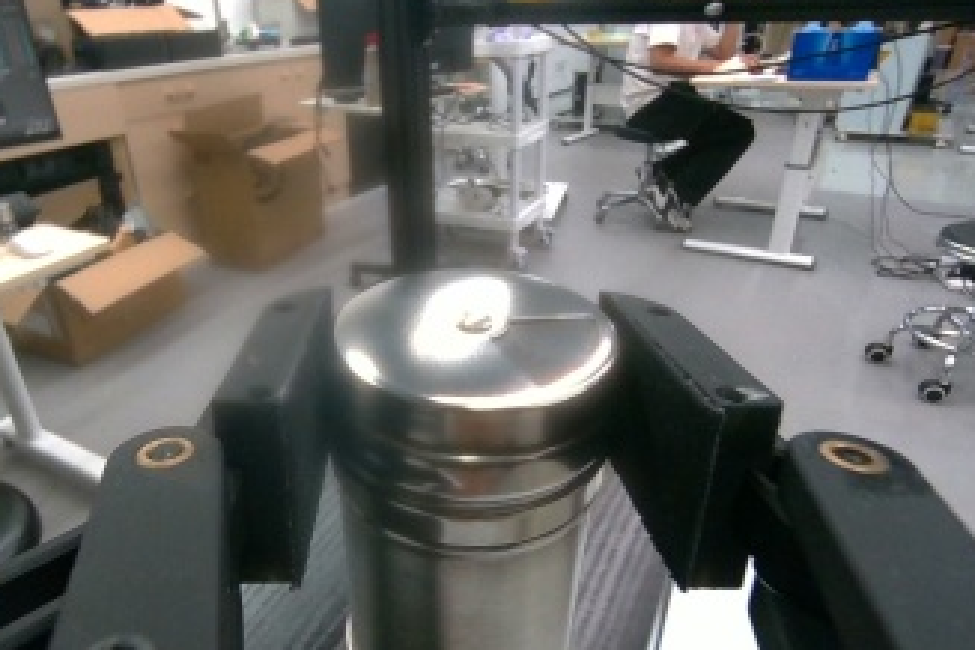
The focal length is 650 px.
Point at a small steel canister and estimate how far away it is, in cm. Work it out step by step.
Pixel: (475, 350)
Endpoints: (338, 474), (600, 474)
Apparent size = 600 − 338 = 262 px
Actual size ≈ 3.3 cm
Distance = focal length × actual size / apparent size = 650 × 3.3 / 262 = 8.2 cm
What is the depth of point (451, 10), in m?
1.174
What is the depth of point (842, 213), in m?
3.112
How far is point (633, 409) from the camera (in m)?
0.087
